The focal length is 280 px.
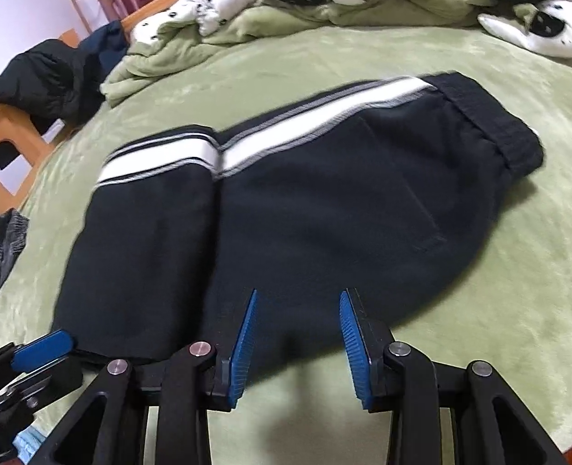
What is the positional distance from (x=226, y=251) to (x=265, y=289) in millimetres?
53

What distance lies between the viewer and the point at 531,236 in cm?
16.1

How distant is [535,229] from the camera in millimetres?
162

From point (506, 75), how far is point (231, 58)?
0.599 meters

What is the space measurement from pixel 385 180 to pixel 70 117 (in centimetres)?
105.9

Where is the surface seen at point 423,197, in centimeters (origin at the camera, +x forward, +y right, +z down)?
(20.1, 10.8, -2.7)

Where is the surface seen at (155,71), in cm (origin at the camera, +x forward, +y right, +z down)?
(67.4, -39.7, -47.4)

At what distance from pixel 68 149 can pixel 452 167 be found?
3.330ft

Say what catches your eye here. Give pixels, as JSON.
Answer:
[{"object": "green blanket", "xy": [544, 256]}]

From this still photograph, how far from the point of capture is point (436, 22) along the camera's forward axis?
0.443m

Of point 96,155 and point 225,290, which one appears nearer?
point 225,290

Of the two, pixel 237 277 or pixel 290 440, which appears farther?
pixel 237 277

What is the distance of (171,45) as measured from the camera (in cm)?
62.4

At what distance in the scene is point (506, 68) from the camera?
0.969ft

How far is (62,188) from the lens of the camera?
520mm

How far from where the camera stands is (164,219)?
0.229 meters

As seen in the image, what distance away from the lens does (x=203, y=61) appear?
25.73 inches
